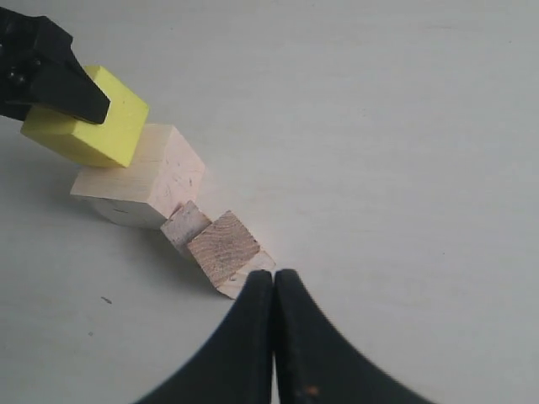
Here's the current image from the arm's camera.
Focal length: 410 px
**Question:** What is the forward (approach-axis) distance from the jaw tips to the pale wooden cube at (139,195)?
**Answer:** Roughly 22.9 cm

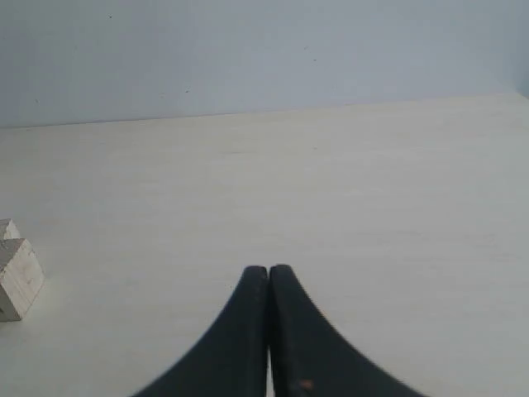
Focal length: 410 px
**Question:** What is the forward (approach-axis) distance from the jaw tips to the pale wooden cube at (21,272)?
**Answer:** Roughly 19.6 cm

